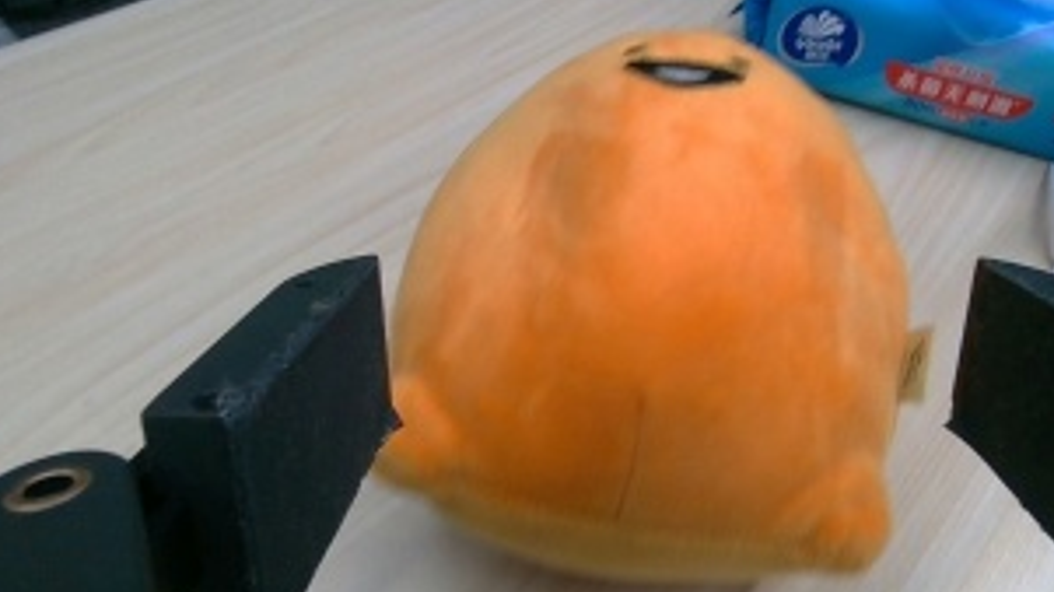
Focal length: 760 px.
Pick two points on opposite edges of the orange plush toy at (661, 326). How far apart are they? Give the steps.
Physical size: about 12.9 cm
Edges: (631, 580), (696, 31)
Size in the image = sqrt((696 - 631)^2 + (580 - 31)^2) = 553 px
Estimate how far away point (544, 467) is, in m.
0.145
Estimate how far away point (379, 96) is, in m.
0.351
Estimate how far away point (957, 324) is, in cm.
26.4
